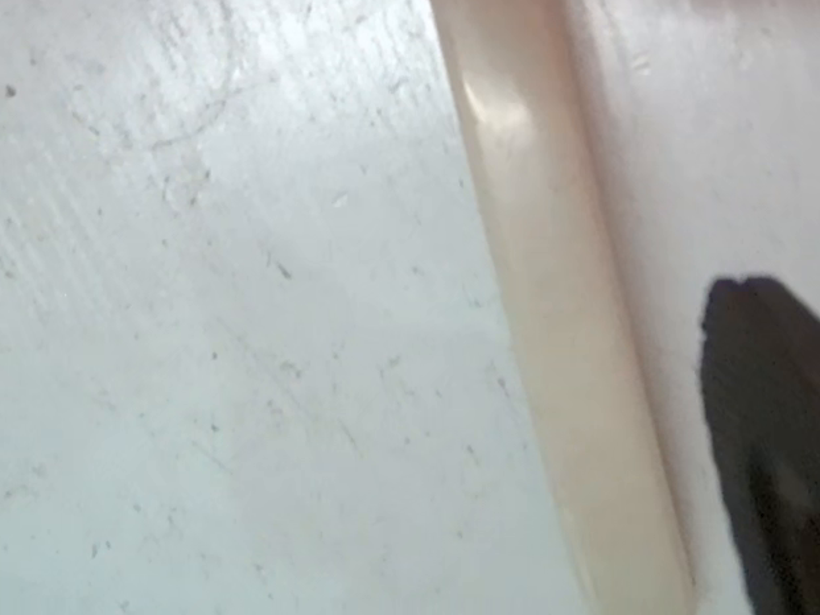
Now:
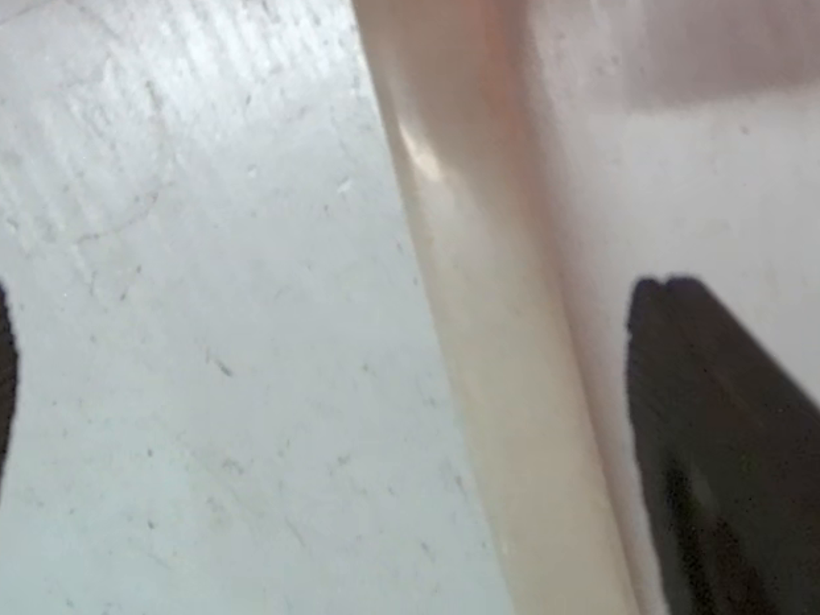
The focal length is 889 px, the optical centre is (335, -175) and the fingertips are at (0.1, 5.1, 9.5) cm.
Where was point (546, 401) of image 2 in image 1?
[585, 303]
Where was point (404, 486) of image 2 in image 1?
[451, 388]
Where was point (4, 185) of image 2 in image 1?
[87, 94]
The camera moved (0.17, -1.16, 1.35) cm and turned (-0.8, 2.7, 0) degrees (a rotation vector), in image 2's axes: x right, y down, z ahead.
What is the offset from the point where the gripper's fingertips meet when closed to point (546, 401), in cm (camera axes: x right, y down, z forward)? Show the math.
Match in image 1: (585, 303)
Lens distortion: small
Without the rotation = (585, 303) rotated by (0.8, -2.7, 0) degrees = (539, 282)
Parallax in y = 282 - 401 = -119 px
Pixels from centre = 282 - (-175) = 457 px
Depth = (focal length · move down - pixels from centre · move ahead) / parallax = (889 · (-1.16) - 457 · 1.35) / (-119) = (-1031.24 - 616.95) / (-119) = -1648.19 / (-119) = 13.9 cm
Right of the camera ≈ 3.3 cm
Down from the camera ≈ 8.4 cm
Offset = (right, down, depth) - fingertips = (3.3, 8.4, 13.9) - (0.1, 5.1, 9.5) = (3.2, 3.3, 4.4) cm
Between the fingers? no
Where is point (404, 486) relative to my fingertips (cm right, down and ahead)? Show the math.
Match in image 1: (451, 388)
Lens distortion: small
Without the rotation = (451, 388) rotated by (0.8, -2.7, 0) degrees = (408, 368)
Parallax in y = 368 - 486 = -118 px
Pixels from centre = 368 - (-175) = 543 px
Depth = (focal length · move down - pixels from centre · move ahead) / parallax = (889 · (-1.16) - 543 · 1.35) / (-118) = (-1031.24 - 733.05) / (-118) = -1764.29 / (-118) = 15.0 cm
Right of the camera ≈ 1.2 cm
Down from the camera ≈ 10.5 cm
Offset = (right, down, depth) - fingertips = (1.2, 10.5, 15.0) - (0.1, 5.1, 9.5) = (1.1, 5.4, 5.5) cm
Between the fingers? no
